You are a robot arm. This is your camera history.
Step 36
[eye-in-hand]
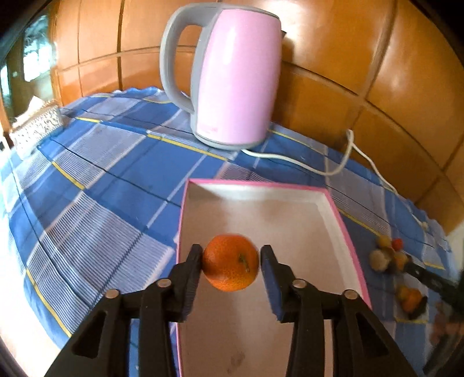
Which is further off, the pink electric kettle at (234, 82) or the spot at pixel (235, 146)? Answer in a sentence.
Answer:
Of the pink electric kettle at (234, 82) and the spot at pixel (235, 146), the one with the larger depth is the spot at pixel (235, 146).
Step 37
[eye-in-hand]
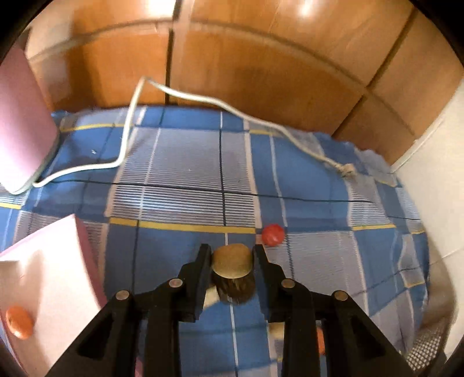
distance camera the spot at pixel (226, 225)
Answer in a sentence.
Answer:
Seen from the camera, the spot at pixel (226, 225) lies at a depth of 19.7 centimeters.
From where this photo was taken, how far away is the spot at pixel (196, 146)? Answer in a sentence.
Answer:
Relative to the camera, the spot at pixel (196, 146) sits at a depth of 23.9 centimeters.
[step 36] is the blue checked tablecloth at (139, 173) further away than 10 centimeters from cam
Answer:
Yes
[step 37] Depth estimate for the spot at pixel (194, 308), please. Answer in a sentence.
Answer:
The distance between the lens and the spot at pixel (194, 308) is 6.3 centimeters.
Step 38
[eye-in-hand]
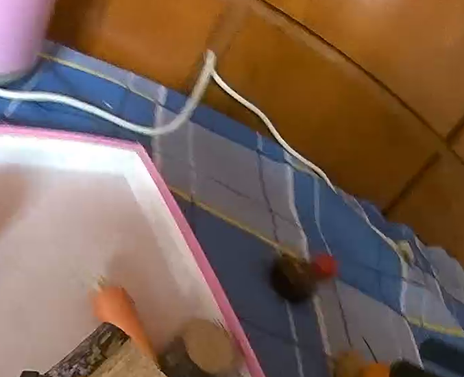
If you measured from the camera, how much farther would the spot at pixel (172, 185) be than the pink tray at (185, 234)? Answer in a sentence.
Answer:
How much farther the spot at pixel (172, 185) is than the pink tray at (185, 234) from the camera: 9.1 centimeters.
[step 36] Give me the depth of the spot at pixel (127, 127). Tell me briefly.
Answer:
The spot at pixel (127, 127) sits 31.2 centimeters from the camera.
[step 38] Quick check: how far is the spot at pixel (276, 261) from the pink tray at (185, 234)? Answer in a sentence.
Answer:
Taking depth into account, the spot at pixel (276, 261) and the pink tray at (185, 234) are 11.3 centimeters apart.
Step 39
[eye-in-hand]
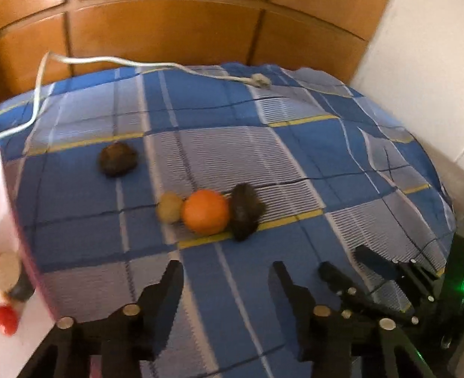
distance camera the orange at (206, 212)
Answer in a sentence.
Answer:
In camera coordinates, the orange at (206, 212) has a depth of 17.9 centimeters.
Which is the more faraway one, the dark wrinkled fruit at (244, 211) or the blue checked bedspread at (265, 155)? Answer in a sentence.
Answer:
Comparing how far the dark wrinkled fruit at (244, 211) and the blue checked bedspread at (265, 155) are from the camera, the farther is the blue checked bedspread.
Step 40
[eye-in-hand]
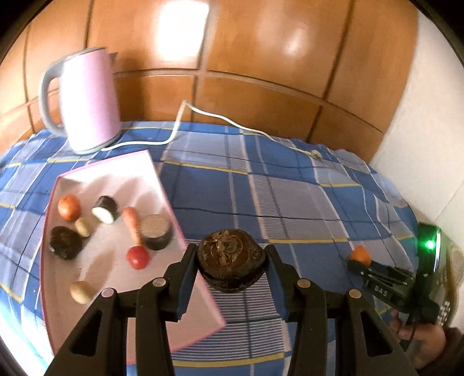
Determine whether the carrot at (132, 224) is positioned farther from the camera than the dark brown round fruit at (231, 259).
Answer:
Yes
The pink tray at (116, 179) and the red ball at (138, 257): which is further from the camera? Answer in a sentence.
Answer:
Of the pink tray at (116, 179) and the red ball at (138, 257), the one sitting further away is the pink tray.
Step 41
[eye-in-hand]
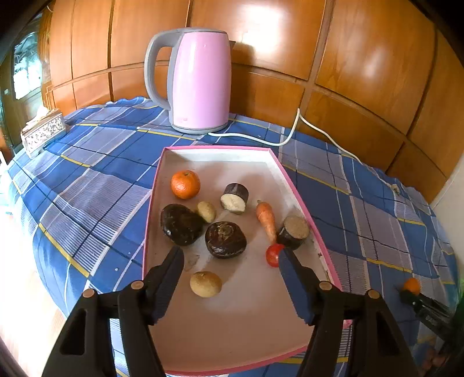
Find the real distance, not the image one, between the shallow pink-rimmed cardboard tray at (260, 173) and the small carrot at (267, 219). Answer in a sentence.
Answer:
The actual distance between the shallow pink-rimmed cardboard tray at (260, 173) and the small carrot at (267, 219) is close to 10.7 centimeters.
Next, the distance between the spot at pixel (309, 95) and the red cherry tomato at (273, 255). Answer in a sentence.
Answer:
The direct distance between the spot at pixel (309, 95) and the red cherry tomato at (273, 255) works out to 46.6 centimeters.
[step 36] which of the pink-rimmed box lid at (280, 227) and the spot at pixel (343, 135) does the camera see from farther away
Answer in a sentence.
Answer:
Of the pink-rimmed box lid at (280, 227) and the spot at pixel (343, 135), the more distant from the viewpoint is the spot at pixel (343, 135).
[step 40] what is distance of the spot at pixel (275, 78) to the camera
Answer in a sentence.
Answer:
The estimated depth of the spot at pixel (275, 78) from the camera is 40.7 centimeters.
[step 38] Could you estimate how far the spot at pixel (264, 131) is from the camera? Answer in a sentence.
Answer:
The range from the camera to the spot at pixel (264, 131) is 56.4 centimeters.
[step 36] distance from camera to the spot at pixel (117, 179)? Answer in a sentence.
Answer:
Measured from the camera, the spot at pixel (117, 179) is 22.2 centimeters away.
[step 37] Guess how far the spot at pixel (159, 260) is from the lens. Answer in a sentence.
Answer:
From the look of it, the spot at pixel (159, 260) is 15.9 centimeters from the camera.
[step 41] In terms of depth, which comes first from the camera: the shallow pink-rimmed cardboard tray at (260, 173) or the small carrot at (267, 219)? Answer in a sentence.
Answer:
Comparing the shallow pink-rimmed cardboard tray at (260, 173) with the small carrot at (267, 219), the nearer to the camera is the small carrot.
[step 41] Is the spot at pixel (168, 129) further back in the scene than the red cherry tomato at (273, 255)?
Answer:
Yes
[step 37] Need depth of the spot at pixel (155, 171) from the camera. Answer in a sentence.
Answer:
From where the picture was taken, the spot at pixel (155, 171) is about 20.4 centimeters away.
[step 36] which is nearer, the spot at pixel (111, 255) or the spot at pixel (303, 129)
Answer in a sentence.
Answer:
Of the spot at pixel (111, 255) and the spot at pixel (303, 129), the one in front from the camera's view is the spot at pixel (111, 255).
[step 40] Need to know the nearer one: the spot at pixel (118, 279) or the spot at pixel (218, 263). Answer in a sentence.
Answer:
Depth-wise, of the spot at pixel (118, 279) and the spot at pixel (218, 263), the nearer is the spot at pixel (218, 263).
